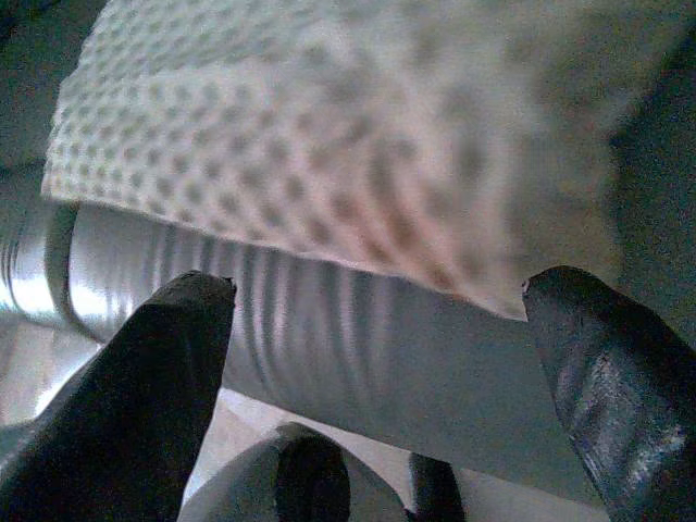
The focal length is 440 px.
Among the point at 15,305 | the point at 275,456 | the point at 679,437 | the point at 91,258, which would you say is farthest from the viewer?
the point at 15,305

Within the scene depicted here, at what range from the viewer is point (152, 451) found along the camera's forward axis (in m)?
0.064

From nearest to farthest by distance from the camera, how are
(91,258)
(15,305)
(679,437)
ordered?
(679,437) → (91,258) → (15,305)

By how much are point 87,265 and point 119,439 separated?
1.268 ft

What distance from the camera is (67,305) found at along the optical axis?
0.422m

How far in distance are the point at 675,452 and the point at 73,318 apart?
49.0 centimetres

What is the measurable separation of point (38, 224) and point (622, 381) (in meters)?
0.542

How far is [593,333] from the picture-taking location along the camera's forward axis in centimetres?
7.5

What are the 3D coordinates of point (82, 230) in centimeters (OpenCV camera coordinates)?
(-24.1, -2.4, 39.3)

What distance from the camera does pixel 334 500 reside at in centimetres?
33.3

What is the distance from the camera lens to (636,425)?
6.4cm

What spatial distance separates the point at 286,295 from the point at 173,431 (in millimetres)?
172

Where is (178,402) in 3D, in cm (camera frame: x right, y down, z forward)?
(-2.8, 2.4, 7.1)

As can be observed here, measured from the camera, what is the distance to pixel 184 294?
83 mm

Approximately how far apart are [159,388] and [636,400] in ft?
0.230

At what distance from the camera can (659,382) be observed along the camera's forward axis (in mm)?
61

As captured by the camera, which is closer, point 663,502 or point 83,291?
point 663,502

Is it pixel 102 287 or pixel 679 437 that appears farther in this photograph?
pixel 102 287

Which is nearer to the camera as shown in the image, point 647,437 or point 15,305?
point 647,437

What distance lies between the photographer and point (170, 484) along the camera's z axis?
2.71 inches

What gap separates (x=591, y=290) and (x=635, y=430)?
28 mm

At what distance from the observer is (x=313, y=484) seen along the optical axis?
0.999 feet

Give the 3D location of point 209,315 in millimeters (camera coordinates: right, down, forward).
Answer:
(-27, 11, 84)
